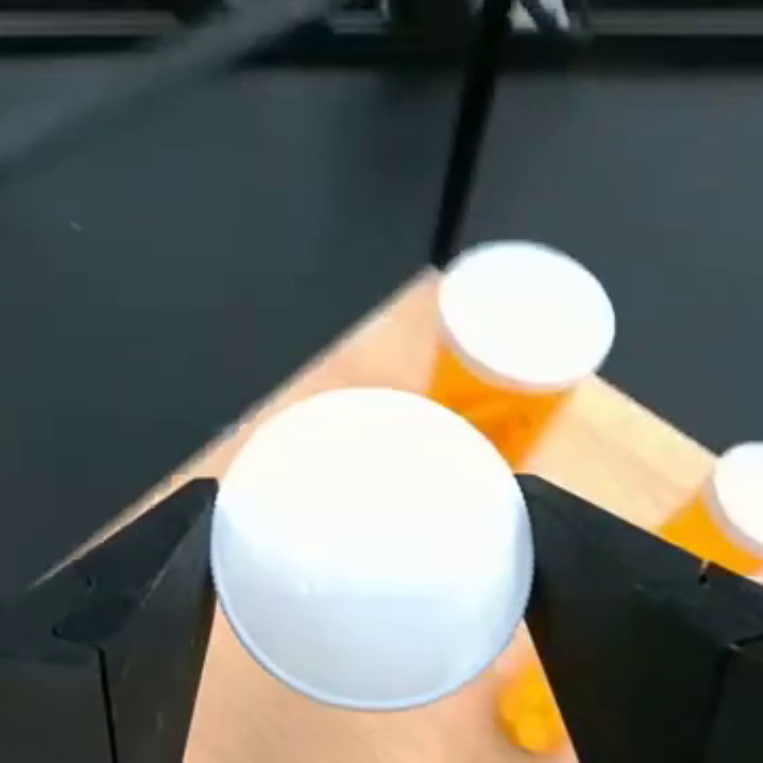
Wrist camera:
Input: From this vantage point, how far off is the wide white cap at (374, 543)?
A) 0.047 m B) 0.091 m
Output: B
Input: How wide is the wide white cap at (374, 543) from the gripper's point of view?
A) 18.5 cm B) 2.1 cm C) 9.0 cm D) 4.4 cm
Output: D
